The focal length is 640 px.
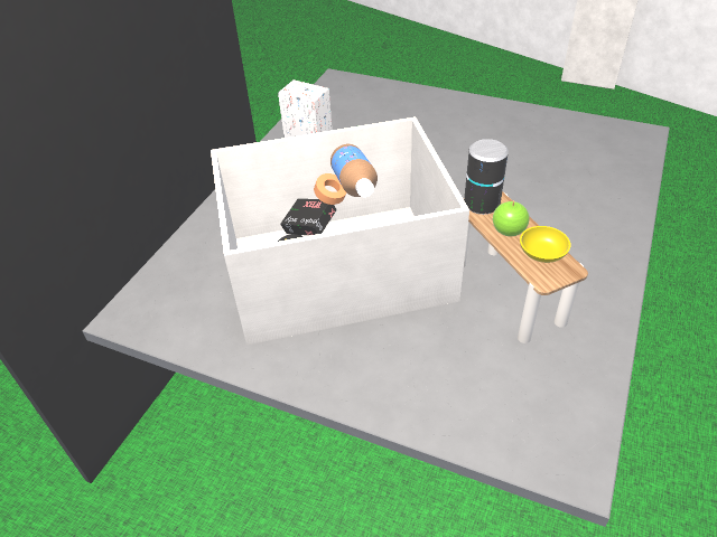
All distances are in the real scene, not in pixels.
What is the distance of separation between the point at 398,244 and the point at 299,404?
30.9 cm

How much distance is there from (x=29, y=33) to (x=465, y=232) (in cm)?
94.5

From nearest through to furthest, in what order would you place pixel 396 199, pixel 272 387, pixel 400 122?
pixel 272 387 < pixel 400 122 < pixel 396 199

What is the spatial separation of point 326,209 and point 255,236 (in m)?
0.203

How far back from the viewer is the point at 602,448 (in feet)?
3.188

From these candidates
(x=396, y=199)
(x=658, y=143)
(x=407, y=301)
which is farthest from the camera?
(x=658, y=143)

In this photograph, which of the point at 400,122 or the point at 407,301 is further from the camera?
the point at 400,122

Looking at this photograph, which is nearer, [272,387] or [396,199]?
[272,387]

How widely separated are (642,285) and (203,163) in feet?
4.241

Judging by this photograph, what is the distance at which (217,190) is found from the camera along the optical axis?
3.627ft

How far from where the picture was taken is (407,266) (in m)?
1.099

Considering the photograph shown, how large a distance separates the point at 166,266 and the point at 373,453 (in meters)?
0.896

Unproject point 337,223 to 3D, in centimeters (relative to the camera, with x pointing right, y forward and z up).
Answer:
(-4.4, 136.7, 9.7)

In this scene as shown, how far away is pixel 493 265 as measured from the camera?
1.261m

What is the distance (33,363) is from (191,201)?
656 mm

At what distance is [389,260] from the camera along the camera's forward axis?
1078mm

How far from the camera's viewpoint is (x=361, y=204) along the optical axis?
135.9 cm

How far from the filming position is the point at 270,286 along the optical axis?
1.056 m

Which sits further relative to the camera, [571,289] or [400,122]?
[400,122]

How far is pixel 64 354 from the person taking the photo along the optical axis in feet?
5.214

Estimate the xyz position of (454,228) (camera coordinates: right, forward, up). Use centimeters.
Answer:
(15.9, 106.3, 6.6)

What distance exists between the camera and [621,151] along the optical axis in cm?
152.0

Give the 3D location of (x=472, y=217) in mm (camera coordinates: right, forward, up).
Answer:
(205, 1150, 92)
